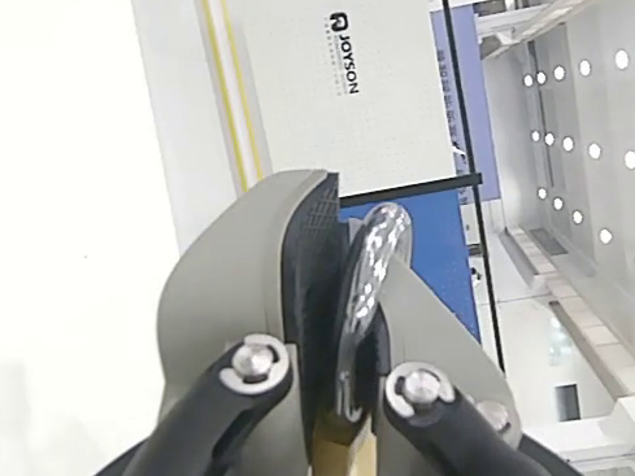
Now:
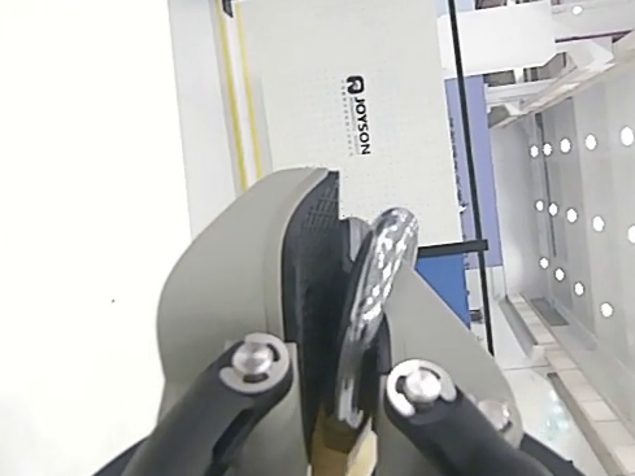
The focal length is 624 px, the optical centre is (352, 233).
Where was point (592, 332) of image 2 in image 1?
[592, 259]
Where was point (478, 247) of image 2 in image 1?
[472, 181]
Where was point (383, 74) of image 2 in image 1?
[367, 9]
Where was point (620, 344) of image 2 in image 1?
[619, 269]
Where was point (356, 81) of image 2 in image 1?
[339, 18]
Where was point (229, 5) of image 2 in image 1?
out of view
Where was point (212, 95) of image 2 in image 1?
[193, 42]
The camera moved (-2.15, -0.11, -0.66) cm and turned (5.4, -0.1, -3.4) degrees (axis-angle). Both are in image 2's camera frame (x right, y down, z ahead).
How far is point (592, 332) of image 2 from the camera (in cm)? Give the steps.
Same point in image 1: (592, 259)
Lens distortion: small
Without the rotation = (592, 259) rotated by (-5.4, 0.1, 3.4) degrees = (592, 333)
Shift in y = 333 - 332 = 1 px, too small to triangulate
Estimated depth ≈ 923.2 cm
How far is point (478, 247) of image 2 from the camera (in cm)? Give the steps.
Same point in image 1: (472, 181)
Lens distortion: small
Without the rotation = (472, 181) rotated by (-5.4, 0.1, 3.4) degrees = (474, 247)
Shift in x = 474 - 478 = -4 px, too small to triangulate
Estimated depth ≈ 308.0 cm
